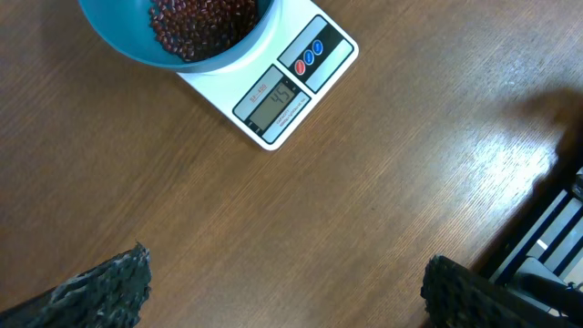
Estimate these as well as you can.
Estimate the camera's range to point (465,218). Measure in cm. The z-distance from the camera to point (465,218) is 33 centimetres.
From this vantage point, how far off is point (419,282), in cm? Measured from the camera, point (419,282) is 33 centimetres away.
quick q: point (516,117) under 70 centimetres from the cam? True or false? True
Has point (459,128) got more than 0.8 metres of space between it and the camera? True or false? False
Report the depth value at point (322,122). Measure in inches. The distance from the camera to point (322,122) is 13 inches.
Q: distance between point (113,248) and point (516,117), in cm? The actual distance between point (113,248) and point (516,117) is close to 48 centimetres.
